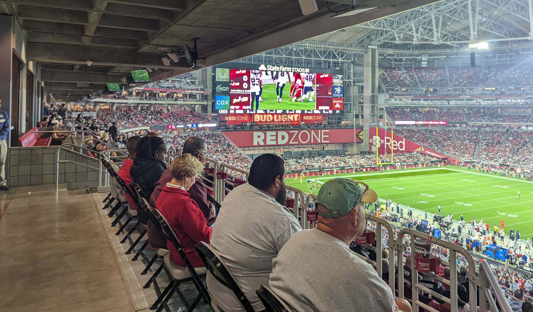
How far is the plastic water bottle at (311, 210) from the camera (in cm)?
282.6
